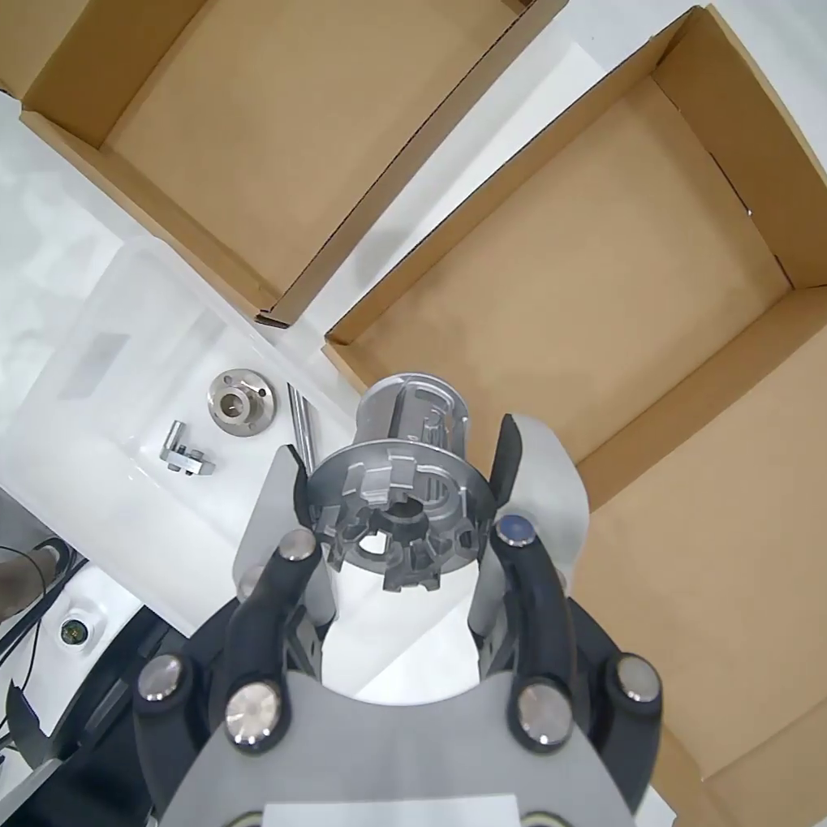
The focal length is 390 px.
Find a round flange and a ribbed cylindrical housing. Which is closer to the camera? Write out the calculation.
Round flange: at (239, 404), depth ≈ 32.5 cm
Ribbed cylindrical housing: at (410, 486), depth ≈ 10.3 cm
Comparison: 10.3 < 32.5
Closer: ribbed cylindrical housing
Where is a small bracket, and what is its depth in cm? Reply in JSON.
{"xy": [181, 455], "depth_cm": 32.3}
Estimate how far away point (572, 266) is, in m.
0.301
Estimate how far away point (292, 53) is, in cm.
27.0
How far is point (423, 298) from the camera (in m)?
0.308
